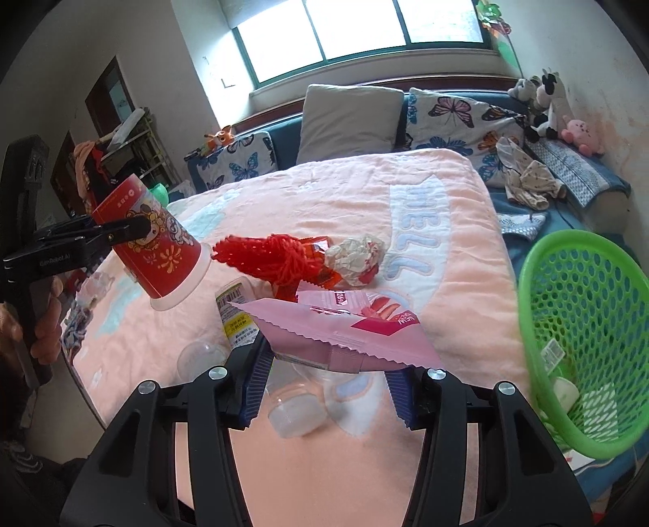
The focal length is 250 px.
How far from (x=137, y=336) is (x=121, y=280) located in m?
0.31

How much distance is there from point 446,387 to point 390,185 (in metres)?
0.40

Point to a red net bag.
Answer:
(268, 260)

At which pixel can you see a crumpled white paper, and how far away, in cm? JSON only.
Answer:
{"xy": [357, 256], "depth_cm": 23.8}

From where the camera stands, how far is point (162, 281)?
0.619 ft

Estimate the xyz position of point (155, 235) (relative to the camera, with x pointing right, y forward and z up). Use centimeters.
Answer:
(-14.7, 17.5, 2.2)

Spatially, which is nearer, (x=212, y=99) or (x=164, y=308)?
(x=164, y=308)

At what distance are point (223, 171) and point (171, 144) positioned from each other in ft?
2.57

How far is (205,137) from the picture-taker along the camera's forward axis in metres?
1.39

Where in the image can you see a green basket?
(584, 324)

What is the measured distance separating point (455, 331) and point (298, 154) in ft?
4.12

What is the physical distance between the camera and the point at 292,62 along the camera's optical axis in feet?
5.21

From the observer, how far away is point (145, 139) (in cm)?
148.8

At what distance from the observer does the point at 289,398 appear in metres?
0.15

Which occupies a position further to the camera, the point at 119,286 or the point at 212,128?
the point at 212,128

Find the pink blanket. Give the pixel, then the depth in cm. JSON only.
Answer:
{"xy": [325, 191], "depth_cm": 46.3}

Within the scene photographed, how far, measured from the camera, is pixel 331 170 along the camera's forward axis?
21.11 inches

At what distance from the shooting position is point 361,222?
0.35 meters

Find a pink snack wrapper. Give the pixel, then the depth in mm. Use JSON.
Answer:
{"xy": [337, 333], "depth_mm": 83}

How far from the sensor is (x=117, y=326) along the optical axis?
349 mm

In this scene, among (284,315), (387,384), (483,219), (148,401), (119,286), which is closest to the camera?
(148,401)

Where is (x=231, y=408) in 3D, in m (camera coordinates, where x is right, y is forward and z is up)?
(-0.029, 0.062, -0.044)
